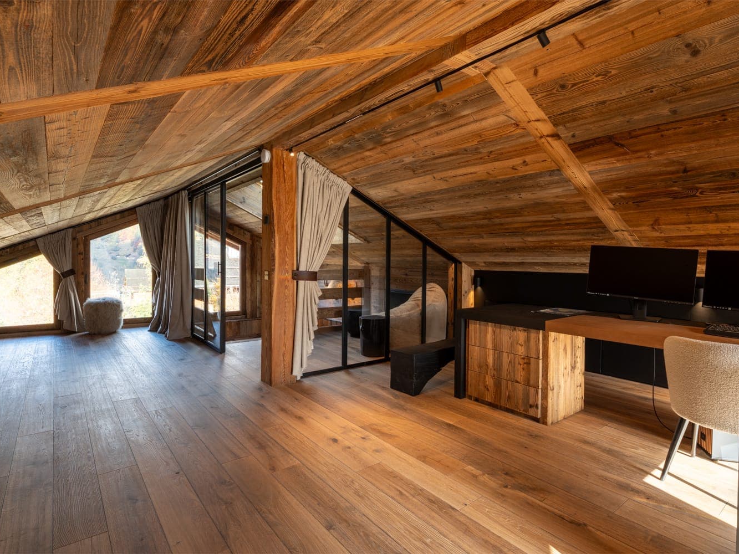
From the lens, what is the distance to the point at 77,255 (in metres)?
6.85

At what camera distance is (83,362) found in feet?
15.7

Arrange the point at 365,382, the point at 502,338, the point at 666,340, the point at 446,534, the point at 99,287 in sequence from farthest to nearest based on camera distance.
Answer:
1. the point at 99,287
2. the point at 365,382
3. the point at 502,338
4. the point at 666,340
5. the point at 446,534

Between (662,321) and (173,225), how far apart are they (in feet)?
20.5

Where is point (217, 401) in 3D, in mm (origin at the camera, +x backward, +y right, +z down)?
(-3481, -1233, 1017)

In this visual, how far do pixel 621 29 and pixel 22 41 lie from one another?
2249 millimetres

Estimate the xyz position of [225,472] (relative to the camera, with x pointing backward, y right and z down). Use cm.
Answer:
(-233, -78, 107)

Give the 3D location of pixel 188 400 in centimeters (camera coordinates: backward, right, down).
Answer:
(-350, -148, 101)

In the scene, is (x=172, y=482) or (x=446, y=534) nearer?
(x=446, y=534)

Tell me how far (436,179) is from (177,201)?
14.1 ft

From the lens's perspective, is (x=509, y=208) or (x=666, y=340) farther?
(x=509, y=208)

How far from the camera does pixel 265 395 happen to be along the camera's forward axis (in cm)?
365

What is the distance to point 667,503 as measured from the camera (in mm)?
2000

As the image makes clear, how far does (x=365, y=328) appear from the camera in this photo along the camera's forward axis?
5023 millimetres

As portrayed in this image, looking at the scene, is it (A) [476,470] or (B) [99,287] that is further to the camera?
(B) [99,287]

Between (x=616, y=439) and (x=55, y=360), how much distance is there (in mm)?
5569

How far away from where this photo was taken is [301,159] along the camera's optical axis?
4.04m

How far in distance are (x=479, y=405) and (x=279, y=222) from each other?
93.1 inches

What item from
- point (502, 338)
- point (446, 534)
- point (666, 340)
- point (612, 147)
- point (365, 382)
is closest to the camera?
point (446, 534)

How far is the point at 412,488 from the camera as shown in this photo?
2.16 m

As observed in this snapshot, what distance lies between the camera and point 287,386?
3.92 metres

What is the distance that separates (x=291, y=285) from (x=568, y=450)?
263 centimetres

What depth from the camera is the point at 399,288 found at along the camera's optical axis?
5.41 metres
